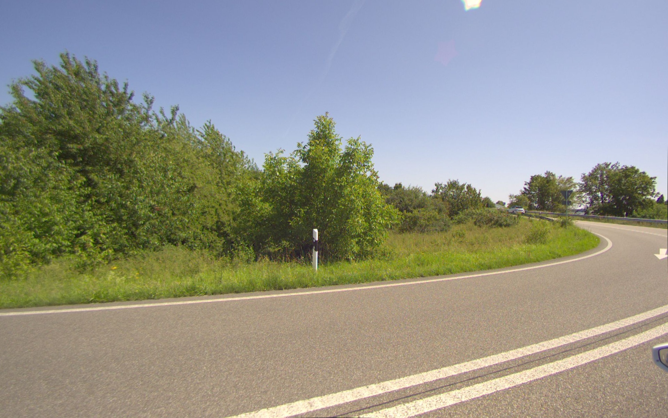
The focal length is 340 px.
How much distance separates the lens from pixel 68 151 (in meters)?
15.8

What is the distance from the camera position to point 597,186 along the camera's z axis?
2019 inches

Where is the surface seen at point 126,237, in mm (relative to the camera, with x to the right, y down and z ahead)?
(-7352, 869, 11992)

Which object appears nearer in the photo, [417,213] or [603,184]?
[417,213]

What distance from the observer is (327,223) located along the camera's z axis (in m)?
11.8

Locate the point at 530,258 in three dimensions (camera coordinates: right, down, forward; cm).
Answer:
(640, 149, 1130)

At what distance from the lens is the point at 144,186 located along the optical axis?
38.8ft

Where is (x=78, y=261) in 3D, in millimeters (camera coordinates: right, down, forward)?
(-6491, 1212, 8611)

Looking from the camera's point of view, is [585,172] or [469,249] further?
[585,172]

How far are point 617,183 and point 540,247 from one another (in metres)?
46.3

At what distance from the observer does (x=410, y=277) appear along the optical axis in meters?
8.10

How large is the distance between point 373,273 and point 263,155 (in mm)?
5678

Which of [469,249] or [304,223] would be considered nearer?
[304,223]

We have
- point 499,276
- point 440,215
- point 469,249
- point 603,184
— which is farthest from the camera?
point 603,184

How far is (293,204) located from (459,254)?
6.14 meters

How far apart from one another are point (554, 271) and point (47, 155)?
15978 millimetres

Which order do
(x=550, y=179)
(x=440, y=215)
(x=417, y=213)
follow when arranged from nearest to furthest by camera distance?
(x=417, y=213) < (x=440, y=215) < (x=550, y=179)

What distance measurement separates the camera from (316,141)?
1163cm

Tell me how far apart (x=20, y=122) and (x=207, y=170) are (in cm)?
1285

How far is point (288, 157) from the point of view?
13.7 metres

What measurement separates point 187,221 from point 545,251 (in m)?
14.8

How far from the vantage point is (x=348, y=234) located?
10929mm

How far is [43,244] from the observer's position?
932 centimetres
